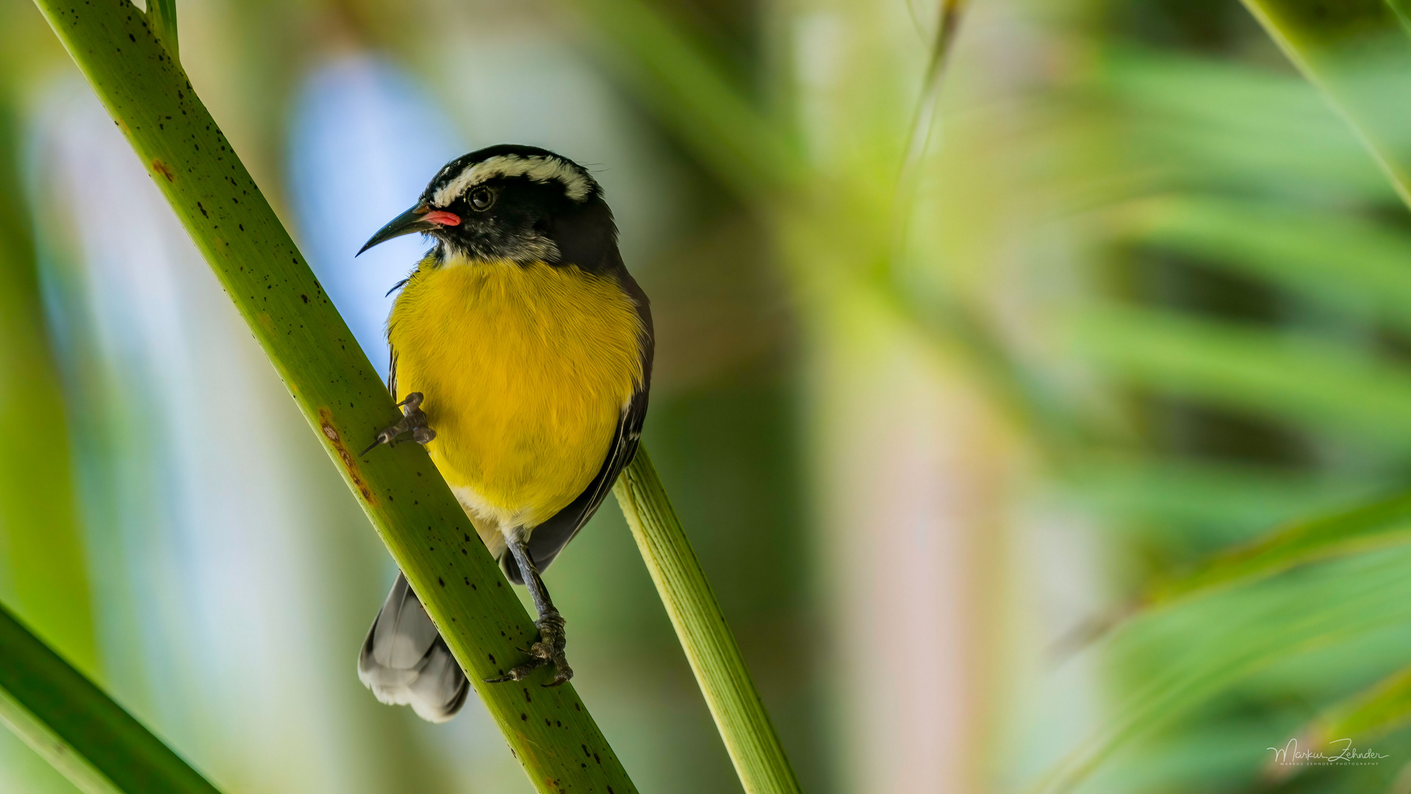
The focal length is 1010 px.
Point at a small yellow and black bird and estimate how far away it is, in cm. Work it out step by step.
Position in the image: (511, 386)
Edges: (443, 721), (541, 148)
Apparent size = sqrt((541 - 443)^2 + (721 - 148)^2) = 581 px
Actual size ≈ 9.5 cm
Distance from the camera = focal length * actual size / apparent size = 1010 * 9.5 / 581 = 16.5 cm
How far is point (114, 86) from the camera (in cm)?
9.1
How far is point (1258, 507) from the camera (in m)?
0.193
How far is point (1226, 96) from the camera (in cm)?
16.1
